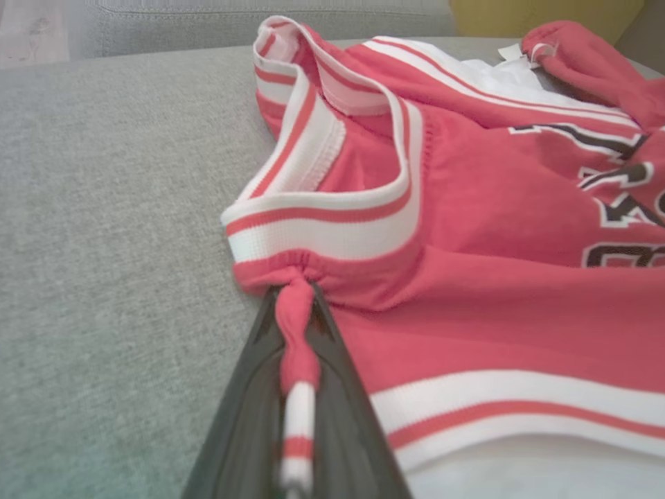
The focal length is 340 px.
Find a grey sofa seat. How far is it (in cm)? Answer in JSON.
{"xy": [116, 26], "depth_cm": 35.3}
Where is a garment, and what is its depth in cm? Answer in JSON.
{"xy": [501, 215], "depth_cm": 10.7}
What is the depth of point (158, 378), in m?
0.083
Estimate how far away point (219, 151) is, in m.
0.138
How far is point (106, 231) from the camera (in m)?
0.107
